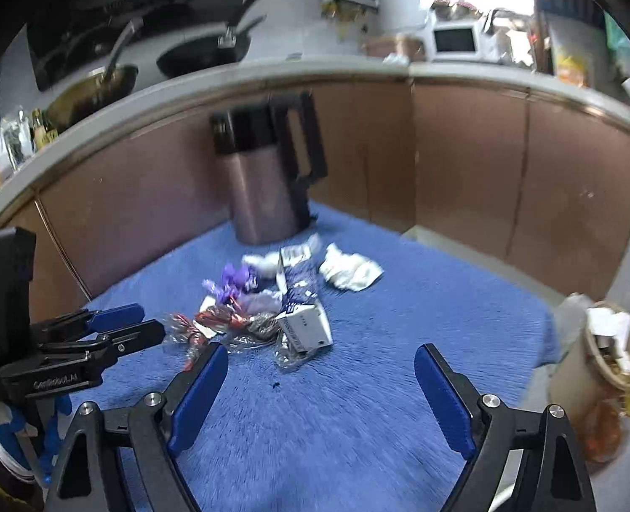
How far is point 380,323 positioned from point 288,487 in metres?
0.184

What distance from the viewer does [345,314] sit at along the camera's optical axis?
0.281 meters

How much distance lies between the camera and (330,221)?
471 mm

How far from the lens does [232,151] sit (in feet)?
1.208

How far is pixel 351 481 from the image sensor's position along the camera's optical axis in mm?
134

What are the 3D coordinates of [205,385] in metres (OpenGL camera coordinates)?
(-0.042, -0.048, -0.083)

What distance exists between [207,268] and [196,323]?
5.54 inches

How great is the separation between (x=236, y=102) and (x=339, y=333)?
52.0 centimetres

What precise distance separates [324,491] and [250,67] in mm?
695

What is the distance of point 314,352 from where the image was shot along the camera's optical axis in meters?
0.240

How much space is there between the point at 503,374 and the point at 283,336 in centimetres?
22.1

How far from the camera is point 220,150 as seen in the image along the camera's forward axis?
37.8cm

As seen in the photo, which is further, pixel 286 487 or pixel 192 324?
pixel 192 324

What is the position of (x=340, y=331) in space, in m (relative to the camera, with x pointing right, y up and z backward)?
(0.026, -0.079, -0.263)

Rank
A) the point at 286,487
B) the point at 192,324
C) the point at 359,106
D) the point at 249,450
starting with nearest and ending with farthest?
the point at 286,487
the point at 249,450
the point at 192,324
the point at 359,106

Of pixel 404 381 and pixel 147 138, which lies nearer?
pixel 404 381

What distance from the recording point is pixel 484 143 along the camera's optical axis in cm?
67.9

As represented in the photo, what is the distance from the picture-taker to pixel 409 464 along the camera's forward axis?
136 millimetres

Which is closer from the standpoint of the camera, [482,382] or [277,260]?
[482,382]

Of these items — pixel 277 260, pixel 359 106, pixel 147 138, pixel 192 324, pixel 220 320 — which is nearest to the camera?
pixel 220 320

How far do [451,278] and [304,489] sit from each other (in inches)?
11.18

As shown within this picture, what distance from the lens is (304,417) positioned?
18.8 centimetres

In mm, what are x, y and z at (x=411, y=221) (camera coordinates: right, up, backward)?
(421, 154, -1079)
